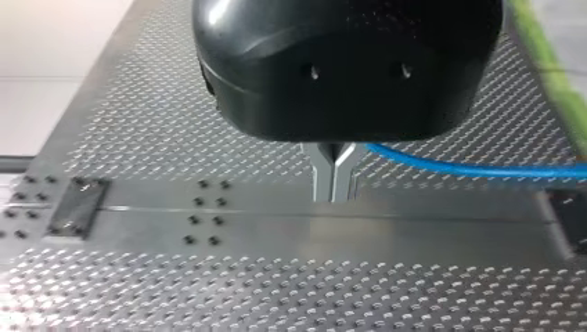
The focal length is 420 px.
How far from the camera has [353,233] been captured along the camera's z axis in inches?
20.19

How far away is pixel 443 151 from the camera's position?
0.602 m

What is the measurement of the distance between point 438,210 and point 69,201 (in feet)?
1.558

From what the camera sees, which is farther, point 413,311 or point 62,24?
point 62,24

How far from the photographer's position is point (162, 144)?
62.5cm

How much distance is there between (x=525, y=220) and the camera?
20.44 inches

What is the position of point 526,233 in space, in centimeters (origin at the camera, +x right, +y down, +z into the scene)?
(27.4, 6.5, 50.7)

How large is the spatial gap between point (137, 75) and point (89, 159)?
0.682 ft

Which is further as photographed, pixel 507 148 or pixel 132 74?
pixel 132 74

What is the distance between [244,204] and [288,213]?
60 millimetres

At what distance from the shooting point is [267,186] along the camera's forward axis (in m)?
0.566

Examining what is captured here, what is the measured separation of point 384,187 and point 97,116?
460 millimetres

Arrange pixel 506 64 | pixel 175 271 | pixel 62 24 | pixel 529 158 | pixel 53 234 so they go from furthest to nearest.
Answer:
pixel 62 24
pixel 506 64
pixel 529 158
pixel 53 234
pixel 175 271

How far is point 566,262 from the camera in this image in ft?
1.566

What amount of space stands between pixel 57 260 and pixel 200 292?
0.178m

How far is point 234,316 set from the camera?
44.6 cm

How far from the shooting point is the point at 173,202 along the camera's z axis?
0.550 m

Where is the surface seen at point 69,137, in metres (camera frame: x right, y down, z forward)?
(-0.345, -0.063, 0.639)

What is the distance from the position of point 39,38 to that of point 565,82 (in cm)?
166.5

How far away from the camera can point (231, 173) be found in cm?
58.3

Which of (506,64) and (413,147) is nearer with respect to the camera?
(413,147)

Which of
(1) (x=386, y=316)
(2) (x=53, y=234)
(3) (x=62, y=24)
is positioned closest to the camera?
(1) (x=386, y=316)

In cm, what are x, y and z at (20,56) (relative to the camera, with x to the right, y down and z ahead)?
(-104.9, -46.5, 158.6)
